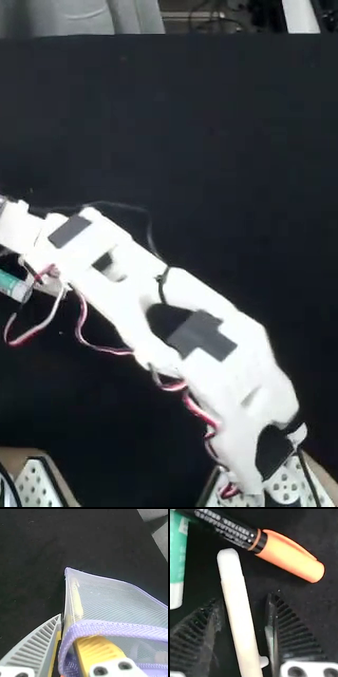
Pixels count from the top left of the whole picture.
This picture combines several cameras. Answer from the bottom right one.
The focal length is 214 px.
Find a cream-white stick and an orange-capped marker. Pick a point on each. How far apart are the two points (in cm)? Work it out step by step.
Cream-white stick: at (233, 576), depth ≈ 11.6 cm
Orange-capped marker: at (237, 526), depth ≈ 9.8 cm
Difference across the image ≈ 2.3 cm
Depth difference = 11.6 − 9.8 = 1.8 cm
Straight-line distance = √(difference across the image² + depth difference²) = √(2.3² + 1.8²) = 2.9 cm
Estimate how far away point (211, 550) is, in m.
0.121
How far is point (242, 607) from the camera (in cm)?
12.0
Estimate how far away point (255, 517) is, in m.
0.123
